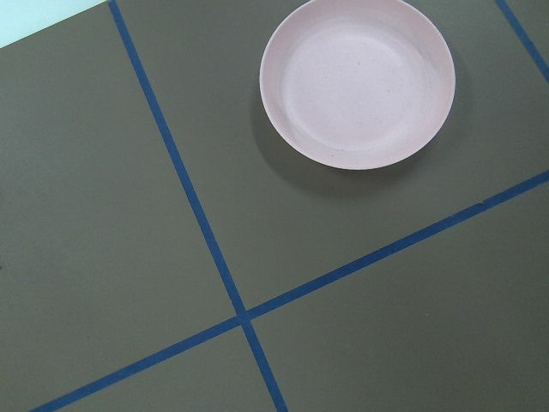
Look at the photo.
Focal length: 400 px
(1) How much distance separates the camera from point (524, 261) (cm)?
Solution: 39.8 centimeters
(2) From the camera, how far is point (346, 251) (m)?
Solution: 0.409 meters
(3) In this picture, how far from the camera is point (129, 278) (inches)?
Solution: 16.4 inches
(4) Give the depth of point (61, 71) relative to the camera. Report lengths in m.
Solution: 0.463 meters
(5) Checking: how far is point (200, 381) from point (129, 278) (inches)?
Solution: 5.0 inches
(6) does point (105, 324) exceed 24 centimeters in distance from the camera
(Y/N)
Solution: Y
